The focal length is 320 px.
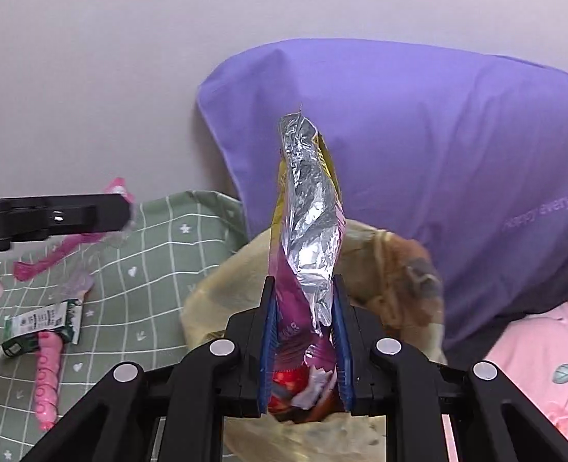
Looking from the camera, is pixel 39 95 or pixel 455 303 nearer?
pixel 39 95

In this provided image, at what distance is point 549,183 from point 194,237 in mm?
646

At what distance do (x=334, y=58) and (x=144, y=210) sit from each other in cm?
36.3

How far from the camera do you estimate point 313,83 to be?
14.17 inches

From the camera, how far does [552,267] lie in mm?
511

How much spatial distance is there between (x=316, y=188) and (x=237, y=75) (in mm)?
323

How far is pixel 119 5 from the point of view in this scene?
31.7 cm

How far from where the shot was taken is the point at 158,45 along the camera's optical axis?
1.198 ft

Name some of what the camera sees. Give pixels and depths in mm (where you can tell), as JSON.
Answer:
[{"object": "green checked table", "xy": [147, 274], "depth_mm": 423}, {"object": "pink candy stick", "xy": [47, 377]}, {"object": "trash bag", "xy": [219, 300], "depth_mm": 295}]

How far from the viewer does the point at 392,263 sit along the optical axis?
11.11 inches

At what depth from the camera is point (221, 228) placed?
488 millimetres

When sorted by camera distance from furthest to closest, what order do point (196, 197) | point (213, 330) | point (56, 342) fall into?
point (196, 197)
point (56, 342)
point (213, 330)

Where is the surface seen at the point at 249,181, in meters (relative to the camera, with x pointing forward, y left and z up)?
(0.414, 0.046, 0.065)

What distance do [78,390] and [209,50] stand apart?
1.598ft

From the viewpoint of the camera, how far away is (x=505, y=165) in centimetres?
40.7

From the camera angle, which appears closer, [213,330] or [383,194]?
[213,330]

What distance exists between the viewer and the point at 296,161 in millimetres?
135

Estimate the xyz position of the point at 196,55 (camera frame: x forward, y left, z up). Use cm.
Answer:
(38.6, 12.6, 24.3)
